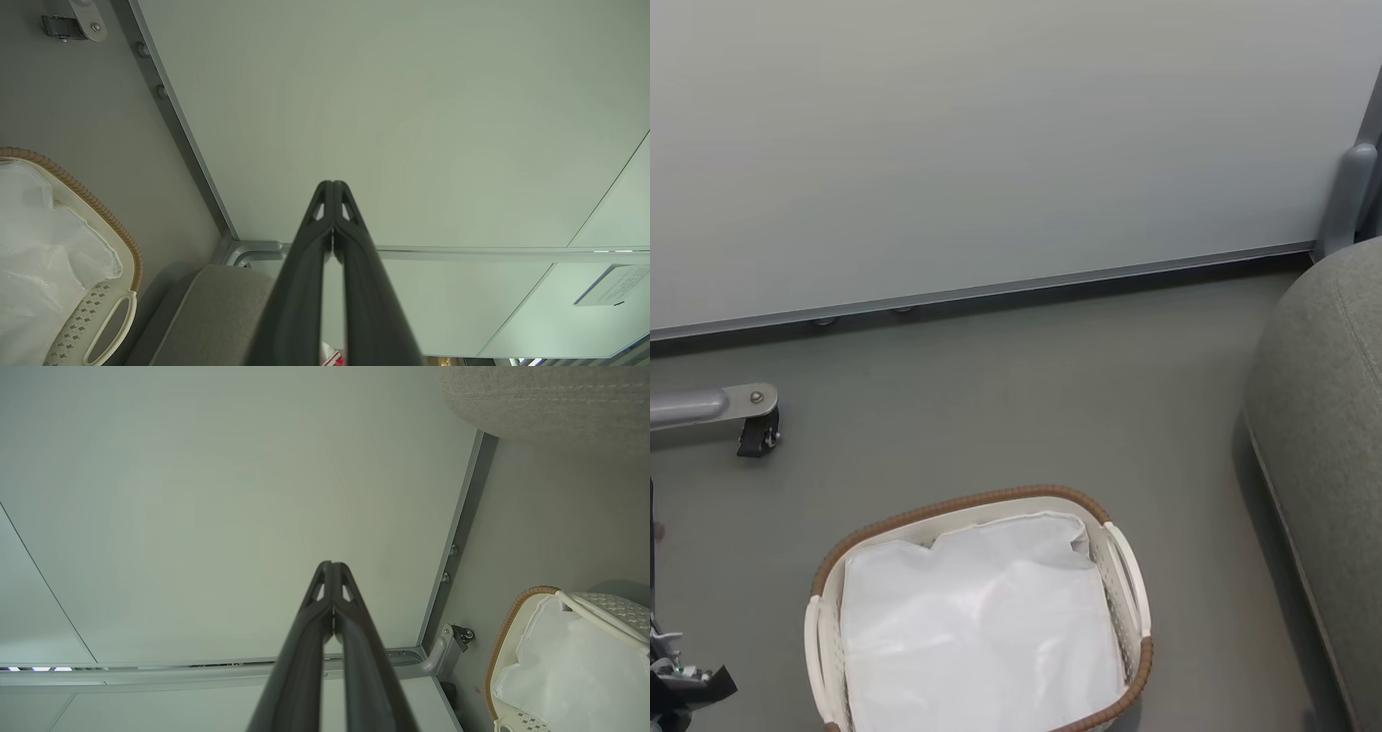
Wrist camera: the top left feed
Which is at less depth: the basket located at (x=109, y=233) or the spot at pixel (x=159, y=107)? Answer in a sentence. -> The basket located at (x=109, y=233) sits closer.
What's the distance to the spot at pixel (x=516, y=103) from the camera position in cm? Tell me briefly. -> Around 50.2 centimeters.
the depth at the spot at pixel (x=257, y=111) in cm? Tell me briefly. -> Roughly 58.9 centimeters.
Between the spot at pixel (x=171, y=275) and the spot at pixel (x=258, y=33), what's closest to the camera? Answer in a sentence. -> The spot at pixel (x=258, y=33) is closer.
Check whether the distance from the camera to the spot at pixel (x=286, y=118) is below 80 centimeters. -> Yes
